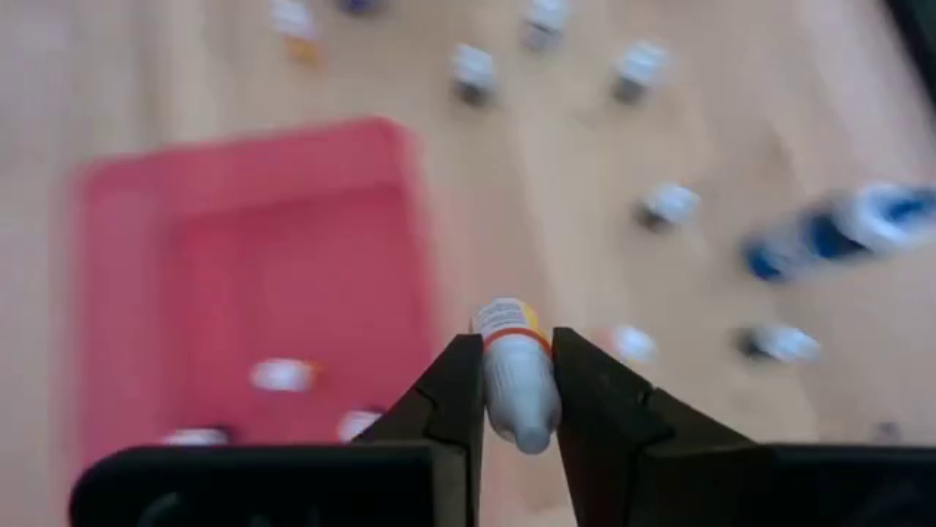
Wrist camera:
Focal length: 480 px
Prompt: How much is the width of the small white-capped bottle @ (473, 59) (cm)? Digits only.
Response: 2.7

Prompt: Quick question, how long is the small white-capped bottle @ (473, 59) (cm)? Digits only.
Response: 3.8

